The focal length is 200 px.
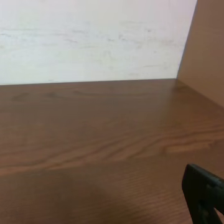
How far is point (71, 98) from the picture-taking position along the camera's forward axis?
0.535m

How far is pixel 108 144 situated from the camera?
0.391 metres

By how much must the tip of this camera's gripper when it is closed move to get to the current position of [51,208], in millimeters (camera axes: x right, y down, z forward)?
(-63, 92, 162)

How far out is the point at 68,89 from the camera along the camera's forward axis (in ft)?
1.918

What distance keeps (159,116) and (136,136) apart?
11.6cm

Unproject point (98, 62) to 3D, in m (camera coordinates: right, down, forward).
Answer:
(-0.043, -0.155, 0.627)

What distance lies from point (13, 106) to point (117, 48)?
0.355 m

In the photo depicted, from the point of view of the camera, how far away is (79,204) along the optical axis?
269 millimetres

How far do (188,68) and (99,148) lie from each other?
486mm

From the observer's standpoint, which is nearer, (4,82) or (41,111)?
(41,111)

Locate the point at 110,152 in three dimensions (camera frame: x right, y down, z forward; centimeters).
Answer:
(-0.4, 7.3, 37.4)

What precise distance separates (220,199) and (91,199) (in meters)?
0.229

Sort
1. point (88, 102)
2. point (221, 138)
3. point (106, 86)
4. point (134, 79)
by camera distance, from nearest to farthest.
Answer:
point (221, 138) < point (88, 102) < point (106, 86) < point (134, 79)

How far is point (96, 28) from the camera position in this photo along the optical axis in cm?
57.5

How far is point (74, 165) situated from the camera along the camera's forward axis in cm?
32.8

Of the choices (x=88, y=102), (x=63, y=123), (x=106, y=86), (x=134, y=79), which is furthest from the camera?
(x=134, y=79)

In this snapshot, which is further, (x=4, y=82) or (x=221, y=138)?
(x=4, y=82)

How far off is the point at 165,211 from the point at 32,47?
1.603 feet

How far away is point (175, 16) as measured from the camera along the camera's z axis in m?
0.653

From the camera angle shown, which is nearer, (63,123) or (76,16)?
(63,123)

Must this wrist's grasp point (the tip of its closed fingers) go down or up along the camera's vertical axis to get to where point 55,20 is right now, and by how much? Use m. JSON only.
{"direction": "up", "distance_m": 0.279}

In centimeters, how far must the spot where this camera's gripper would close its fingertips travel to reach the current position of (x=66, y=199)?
20.3

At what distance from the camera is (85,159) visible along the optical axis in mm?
344

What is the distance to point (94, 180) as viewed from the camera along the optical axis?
31.0 cm

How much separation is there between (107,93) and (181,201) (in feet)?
1.177

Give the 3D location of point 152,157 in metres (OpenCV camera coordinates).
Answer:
(0.070, 0.081, 0.382)

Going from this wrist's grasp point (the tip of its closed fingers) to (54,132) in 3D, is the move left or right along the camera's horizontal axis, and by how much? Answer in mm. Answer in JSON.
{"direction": "left", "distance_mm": 99}
